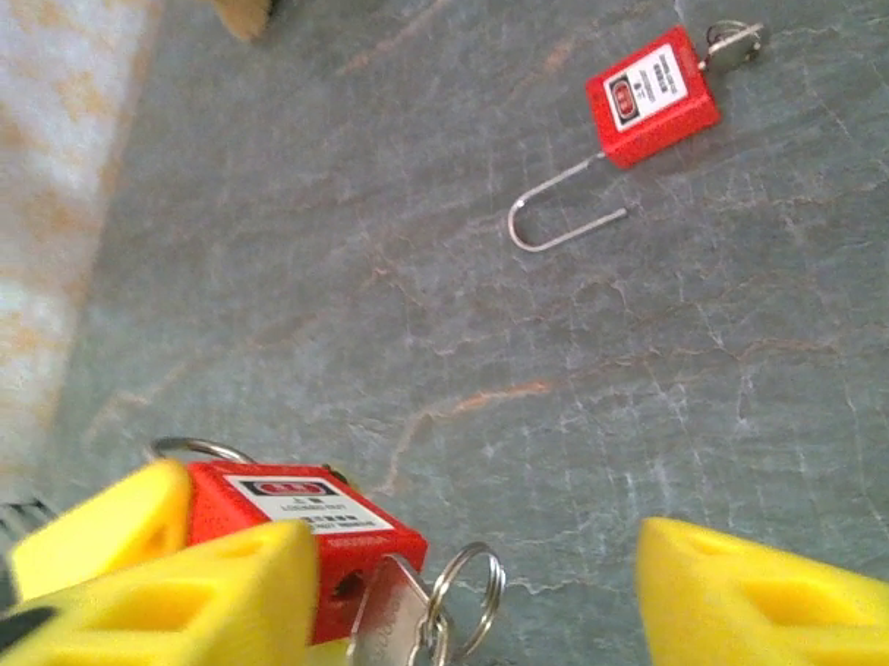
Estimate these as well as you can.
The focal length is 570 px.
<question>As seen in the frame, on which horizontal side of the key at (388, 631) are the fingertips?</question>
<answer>right</answer>
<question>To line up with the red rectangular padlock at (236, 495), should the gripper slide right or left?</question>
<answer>left</answer>
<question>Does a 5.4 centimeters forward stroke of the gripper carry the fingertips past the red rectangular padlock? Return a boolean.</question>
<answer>True</answer>
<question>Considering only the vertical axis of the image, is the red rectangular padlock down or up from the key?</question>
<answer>up</answer>
